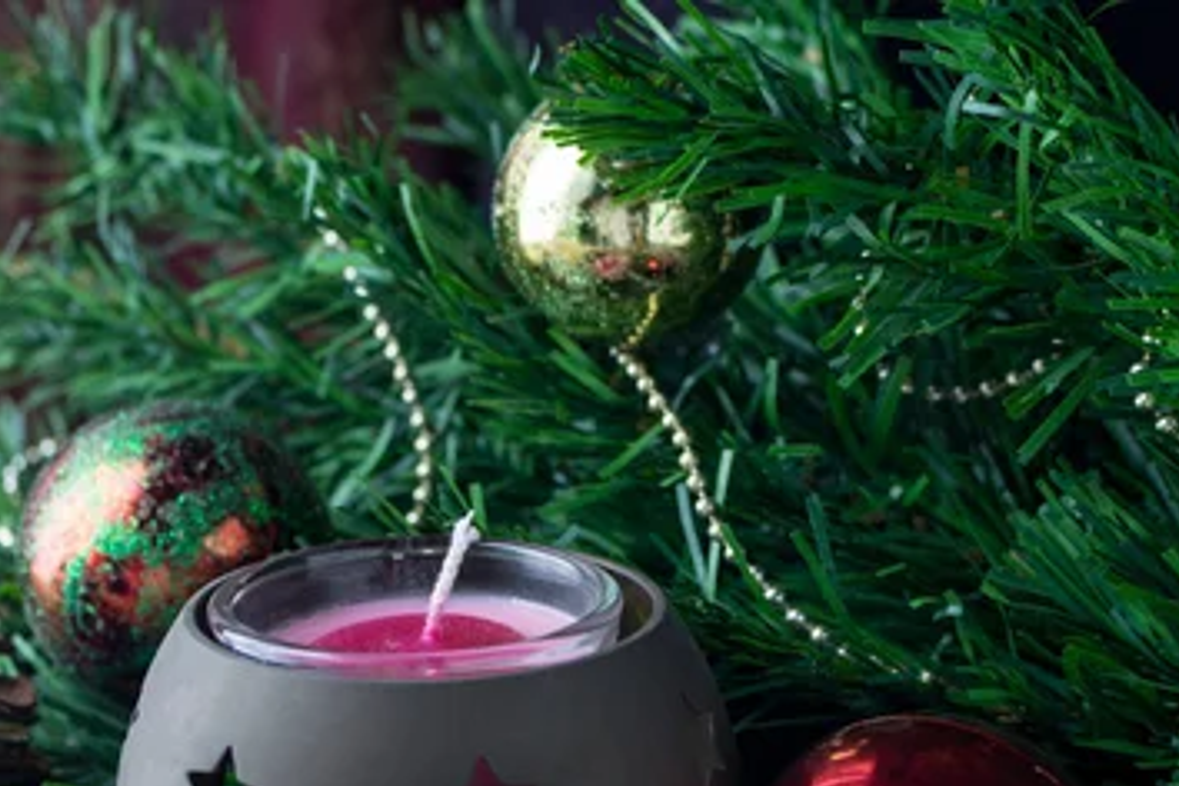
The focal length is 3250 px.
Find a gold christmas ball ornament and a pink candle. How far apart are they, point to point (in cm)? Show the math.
Gold christmas ball ornament: at (607, 244), depth ≈ 57.2 cm
Pink candle: at (421, 611), depth ≈ 53.4 cm
Offset in the image plane ≈ 7.4 cm
Depth offset = 57.2 - 53.4 = 3.8 cm
Distance = √(offset in the image plane² + depth offset²) = √(7.4² + 3.8²) = 8.3 cm
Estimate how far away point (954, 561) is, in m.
0.572
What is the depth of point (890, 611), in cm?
57.4
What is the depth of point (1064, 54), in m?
0.515
